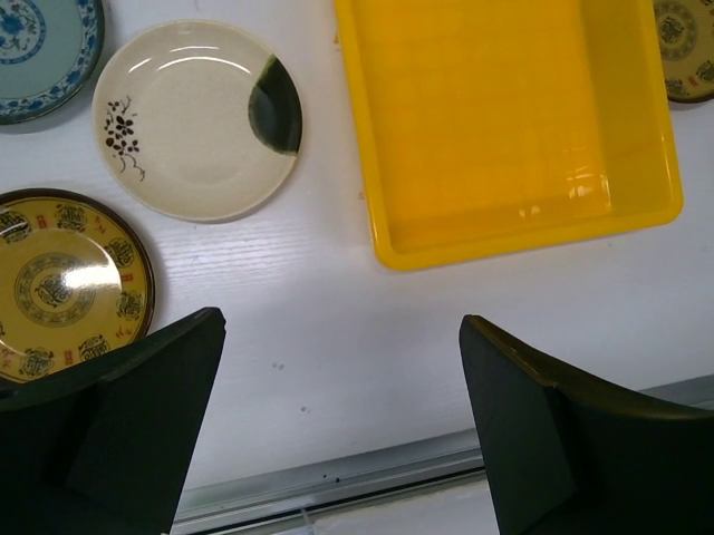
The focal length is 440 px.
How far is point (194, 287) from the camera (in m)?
0.338
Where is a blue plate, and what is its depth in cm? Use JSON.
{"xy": [50, 38], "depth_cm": 32.0}
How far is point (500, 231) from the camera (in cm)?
37.3
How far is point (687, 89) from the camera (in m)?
0.400
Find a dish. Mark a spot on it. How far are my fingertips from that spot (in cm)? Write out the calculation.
Where the fingertips would meet: at (339, 320), depth ≈ 14.9 cm
Dish: at (199, 114), depth ≈ 33.9 cm
Forward = object depth - fingertip depth = 33.9 - 14.9 = 19.0 cm
Right of the fingertips ≈ -11.7 cm
Down from the fingertips ≈ -13.9 cm
Distance = √(forward² + right² + down²) = √(19.0² + (-11.7)² + (-13.9)²) = 26.3 cm
